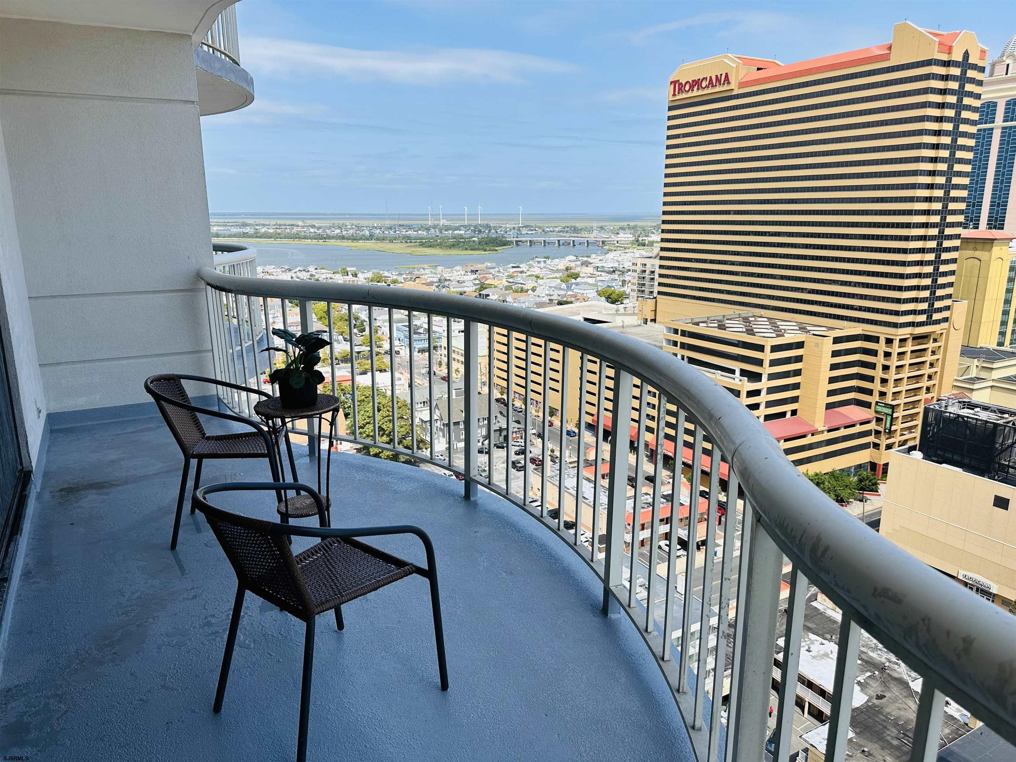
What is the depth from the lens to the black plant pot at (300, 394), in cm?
285.4
